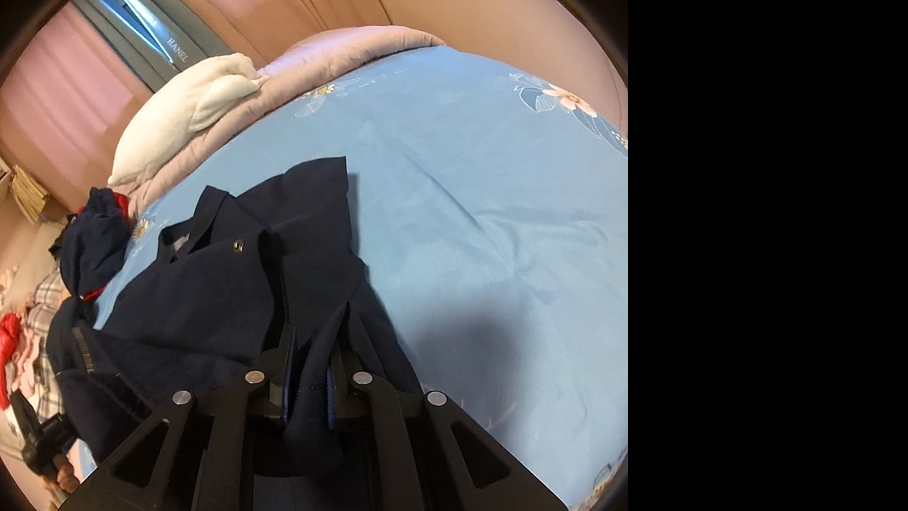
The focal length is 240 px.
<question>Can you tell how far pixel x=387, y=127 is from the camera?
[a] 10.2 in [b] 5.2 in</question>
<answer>[a]</answer>
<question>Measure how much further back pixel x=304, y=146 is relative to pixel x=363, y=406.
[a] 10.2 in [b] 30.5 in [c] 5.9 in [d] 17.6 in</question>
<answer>[a]</answer>
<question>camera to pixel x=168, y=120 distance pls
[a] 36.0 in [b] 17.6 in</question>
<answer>[b]</answer>
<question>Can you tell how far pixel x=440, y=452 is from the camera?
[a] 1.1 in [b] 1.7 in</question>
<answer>[b]</answer>
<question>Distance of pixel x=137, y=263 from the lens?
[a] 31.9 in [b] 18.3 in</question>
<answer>[b]</answer>
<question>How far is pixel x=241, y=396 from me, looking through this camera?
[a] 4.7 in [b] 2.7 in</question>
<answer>[b]</answer>
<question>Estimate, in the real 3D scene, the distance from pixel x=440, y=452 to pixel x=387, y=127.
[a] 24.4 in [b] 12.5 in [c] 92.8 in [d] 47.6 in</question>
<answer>[b]</answer>
